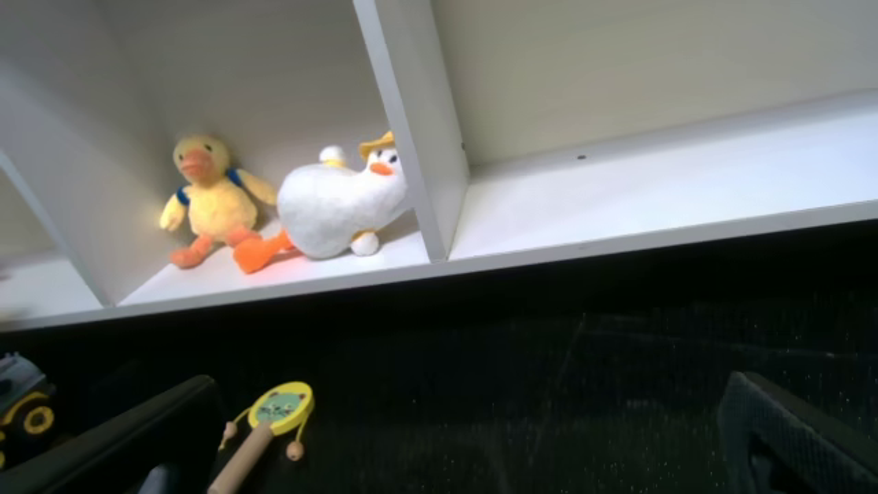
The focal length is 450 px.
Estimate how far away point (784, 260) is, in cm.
36.1
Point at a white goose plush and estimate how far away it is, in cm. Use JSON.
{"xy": [339, 203], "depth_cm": 34.3}
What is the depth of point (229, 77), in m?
0.45
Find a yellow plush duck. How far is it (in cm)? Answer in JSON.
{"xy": [214, 198], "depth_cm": 45.0}
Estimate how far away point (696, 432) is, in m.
0.25
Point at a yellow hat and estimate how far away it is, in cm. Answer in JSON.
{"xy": [382, 144], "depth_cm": 35.2}
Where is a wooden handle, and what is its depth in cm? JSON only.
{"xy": [244, 460], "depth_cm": 30.2}
